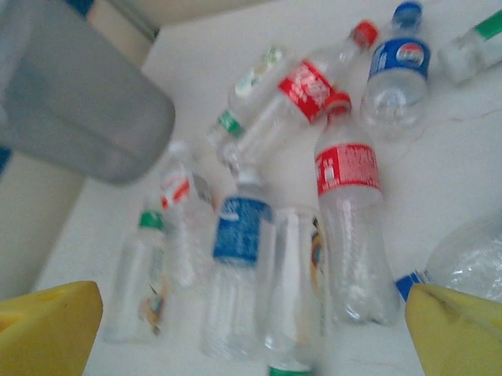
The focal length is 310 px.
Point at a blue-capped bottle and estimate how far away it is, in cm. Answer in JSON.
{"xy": [394, 97], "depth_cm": 29.2}
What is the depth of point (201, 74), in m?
0.58
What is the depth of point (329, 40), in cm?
44.0
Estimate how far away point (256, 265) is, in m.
0.31
